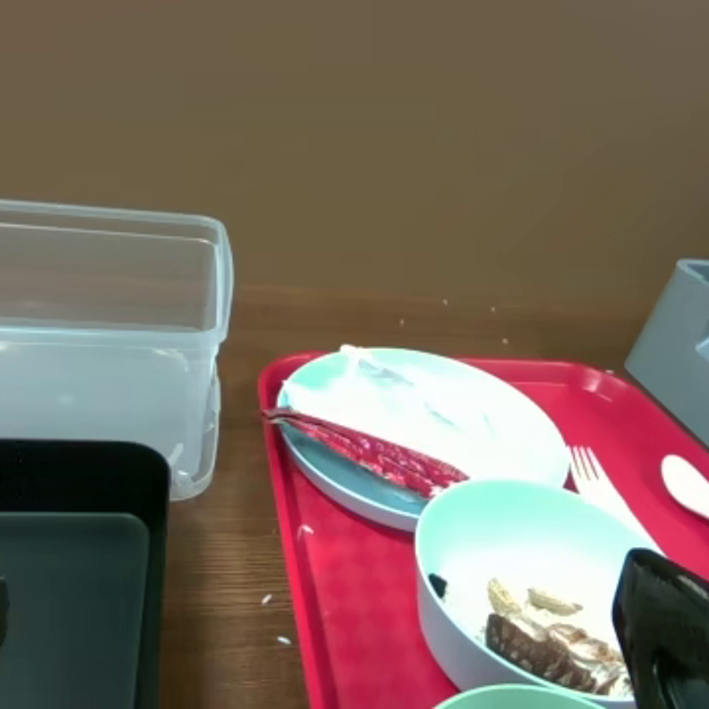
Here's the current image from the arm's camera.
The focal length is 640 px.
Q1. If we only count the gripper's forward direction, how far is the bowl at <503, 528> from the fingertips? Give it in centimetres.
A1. 18.4 cm forward.

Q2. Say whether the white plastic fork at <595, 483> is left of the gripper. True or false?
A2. False.

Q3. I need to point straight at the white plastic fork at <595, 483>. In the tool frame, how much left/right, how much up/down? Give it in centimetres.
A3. Shift 17.9 cm right and 17.5 cm down.

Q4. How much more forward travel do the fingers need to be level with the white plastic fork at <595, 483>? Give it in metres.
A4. Around 0.254 m forward.

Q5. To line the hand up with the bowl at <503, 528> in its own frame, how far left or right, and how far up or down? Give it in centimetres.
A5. Shift 9.9 cm right and 15.1 cm down.

